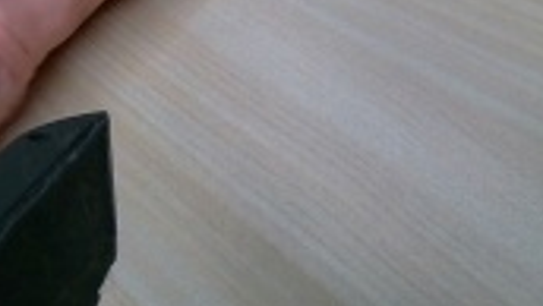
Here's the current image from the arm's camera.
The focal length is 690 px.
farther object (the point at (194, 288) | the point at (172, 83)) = The point at (172, 83).
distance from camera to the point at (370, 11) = 176 millimeters.
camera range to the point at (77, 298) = 89 millimeters.
